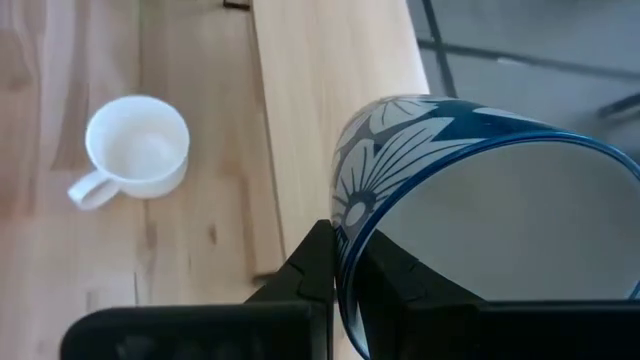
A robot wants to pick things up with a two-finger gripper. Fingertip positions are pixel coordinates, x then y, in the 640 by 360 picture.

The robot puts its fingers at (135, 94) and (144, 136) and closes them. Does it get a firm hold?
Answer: Yes

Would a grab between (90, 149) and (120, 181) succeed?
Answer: No

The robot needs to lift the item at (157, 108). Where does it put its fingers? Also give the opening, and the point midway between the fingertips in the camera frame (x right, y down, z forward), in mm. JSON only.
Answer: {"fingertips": [[68, 142], [138, 144]], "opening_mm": 58, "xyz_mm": [-207, -32, 312]}

